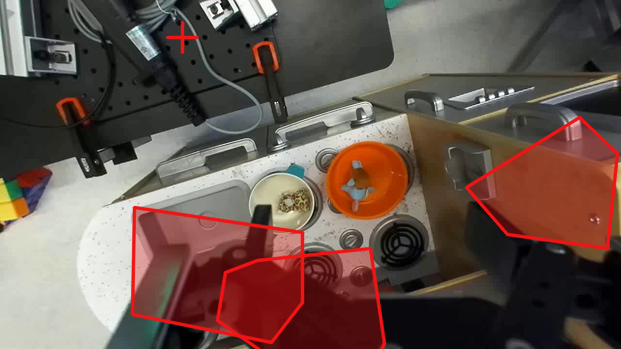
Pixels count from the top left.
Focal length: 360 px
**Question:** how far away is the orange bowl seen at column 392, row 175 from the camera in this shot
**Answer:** 68.9 centimetres

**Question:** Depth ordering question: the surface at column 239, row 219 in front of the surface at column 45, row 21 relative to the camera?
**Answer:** no

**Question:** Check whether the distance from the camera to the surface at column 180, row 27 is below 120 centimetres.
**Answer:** yes

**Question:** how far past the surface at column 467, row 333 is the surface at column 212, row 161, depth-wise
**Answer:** 77.7 centimetres

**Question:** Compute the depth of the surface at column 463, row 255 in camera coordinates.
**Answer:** 64.9 centimetres

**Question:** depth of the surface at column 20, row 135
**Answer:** 62.9 centimetres

